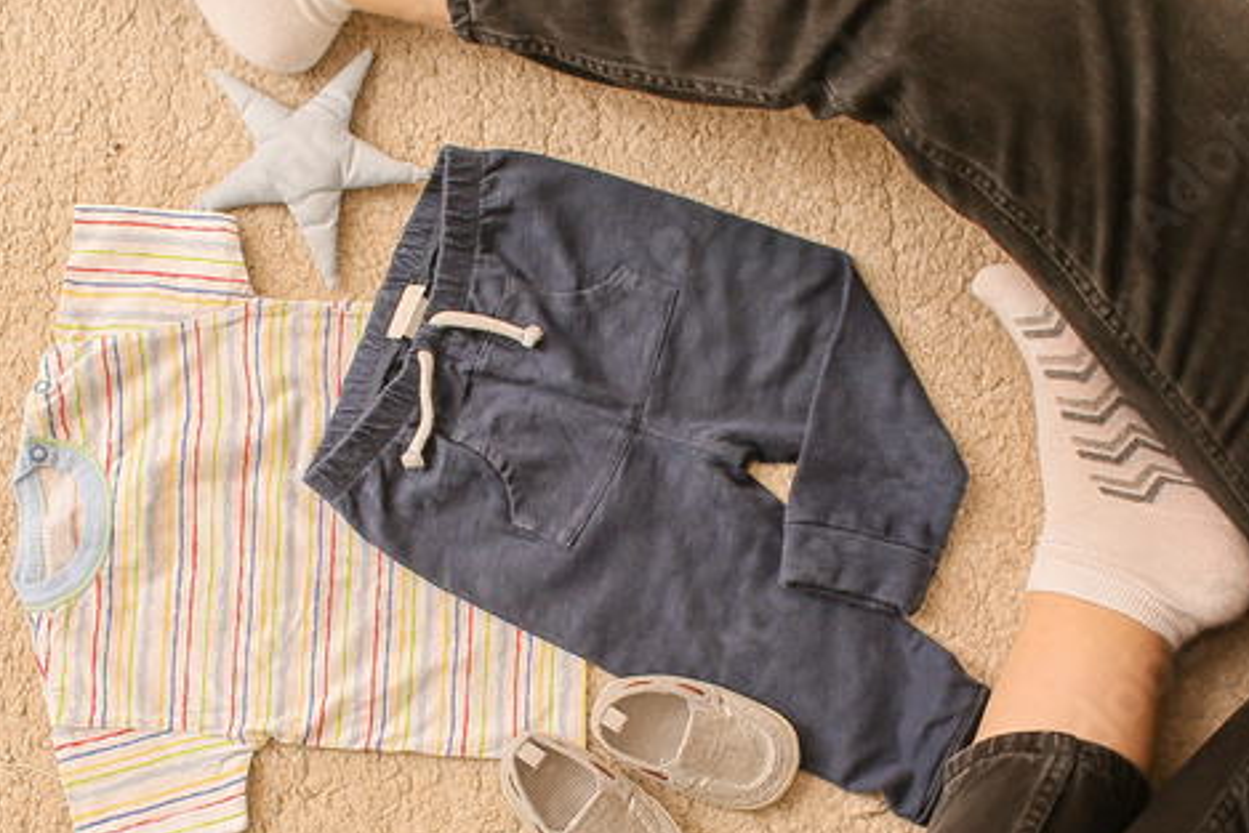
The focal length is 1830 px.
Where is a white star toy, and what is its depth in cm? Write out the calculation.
Pixel: (307, 158)
Opposite edges: (217, 67), (339, 286)
Size in the image = sqrt((339 - 217)^2 + (286 - 67)^2) = 251 px
True size: about 14.1 cm
Depth = focal length * true size / size in the image = 1830 * 14.1 / 251 = 102.8 cm
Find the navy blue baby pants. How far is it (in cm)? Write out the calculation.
Pixel: (656, 445)
Opposite edges: (400, 248), (981, 701)
Size in the image = sqrt((981 - 400)^2 + (701 - 248)^2) = 737 px
True size: about 40.2 cm
Depth = focal length * true size / size in the image = 1830 * 40.2 / 737 = 99.8 cm
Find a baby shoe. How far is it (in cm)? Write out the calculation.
Pixel: (696, 738)
Opposite edges: (592, 703), (794, 770)
Size in the image = sqrt((794 - 592)^2 + (770 - 703)^2) = 213 px
True size: about 11.6 cm
Depth = focal length * true size / size in the image = 1830 * 11.6 / 213 = 99.7 cm
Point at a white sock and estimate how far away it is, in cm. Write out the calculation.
Pixel: (1117, 488)
Opposite edges: (989, 267), (1199, 632)
Size in the image = sqrt((1199 - 989)^2 + (632 - 267)^2) = 421 px
True size: about 22.1 cm
Depth = focal length * true size / size in the image = 1830 * 22.1 / 421 = 96.1 cm
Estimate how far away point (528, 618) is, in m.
1.004
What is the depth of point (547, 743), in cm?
100.7
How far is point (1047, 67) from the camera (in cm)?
83.3
